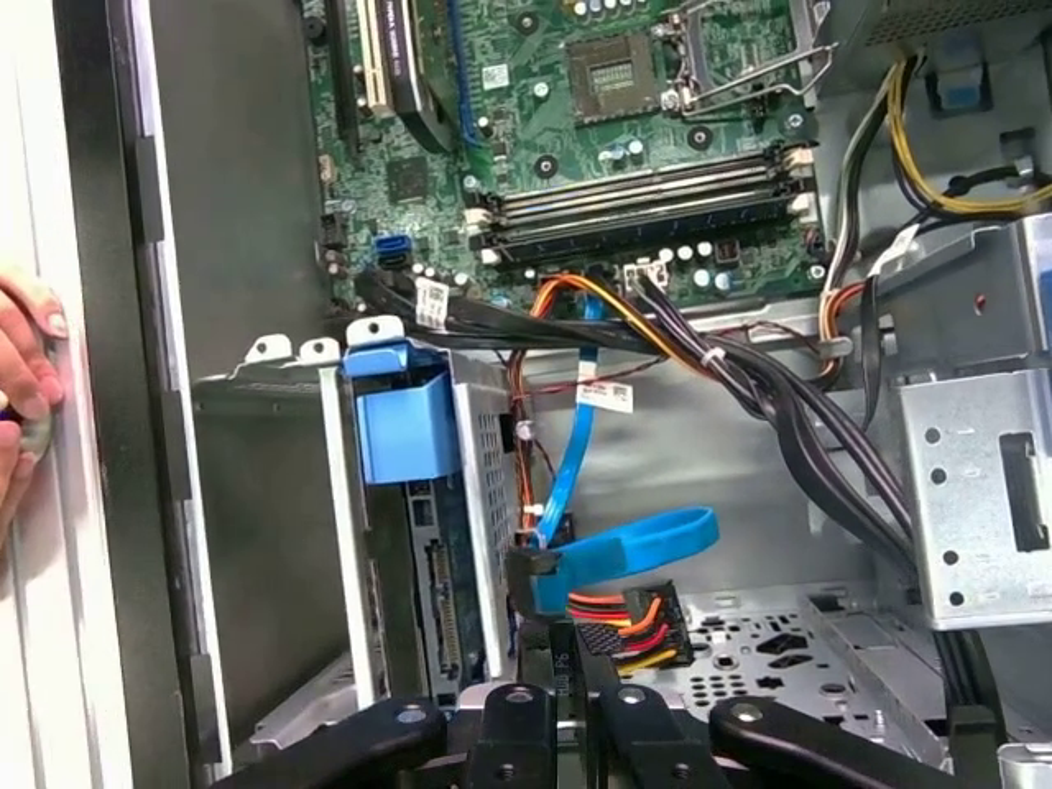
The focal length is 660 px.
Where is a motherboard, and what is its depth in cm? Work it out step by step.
Location: (510, 143)
Edge pixels: (319, 155), (811, 155)
Size in the image = 811 - 319 = 492 px
Real size ~ 24.2 cm
Depth = focal length * real size / size in the image = 660 * 24.2 / 492 = 32.5 cm
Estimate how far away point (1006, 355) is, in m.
0.173
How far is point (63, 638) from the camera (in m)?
0.390
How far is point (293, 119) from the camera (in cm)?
32.6
